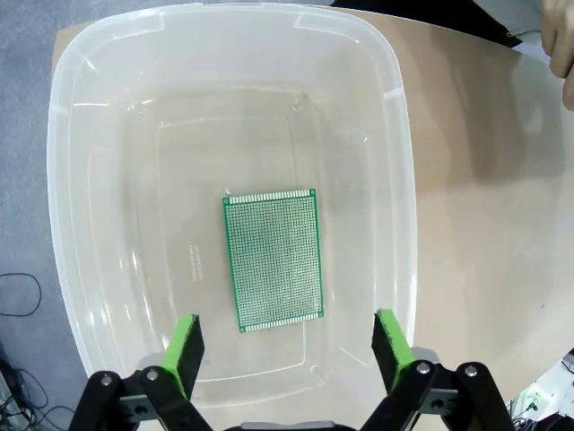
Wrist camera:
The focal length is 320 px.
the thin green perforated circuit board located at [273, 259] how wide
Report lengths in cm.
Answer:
Looks like 7.9 cm.
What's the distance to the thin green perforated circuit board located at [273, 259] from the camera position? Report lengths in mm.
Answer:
It's 273 mm away.
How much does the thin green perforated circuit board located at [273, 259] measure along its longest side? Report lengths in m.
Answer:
Roughly 0.120 m.
